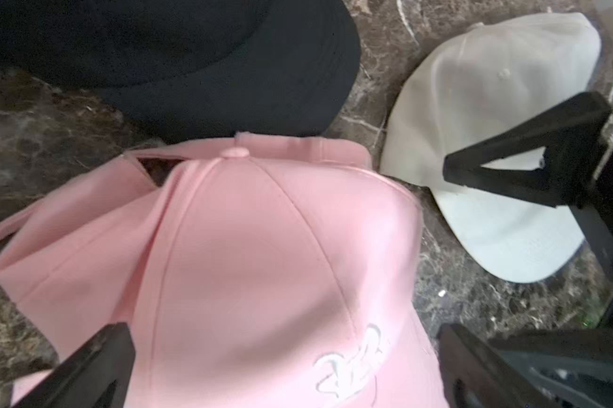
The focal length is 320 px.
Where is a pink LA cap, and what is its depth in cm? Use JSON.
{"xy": [250, 264], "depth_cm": 11.5}
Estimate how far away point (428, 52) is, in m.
0.285
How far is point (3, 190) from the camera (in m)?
0.166
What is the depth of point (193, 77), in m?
0.185
